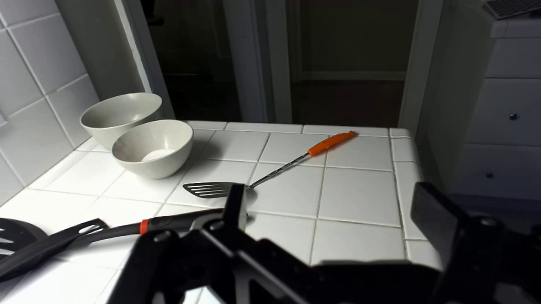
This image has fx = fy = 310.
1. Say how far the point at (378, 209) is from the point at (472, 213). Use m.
1.279
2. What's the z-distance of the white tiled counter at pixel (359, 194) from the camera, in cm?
42.5
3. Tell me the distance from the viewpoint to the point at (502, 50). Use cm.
106.2
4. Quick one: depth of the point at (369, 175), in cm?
45.7
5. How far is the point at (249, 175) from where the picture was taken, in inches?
18.8
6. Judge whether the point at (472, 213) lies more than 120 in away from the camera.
nope
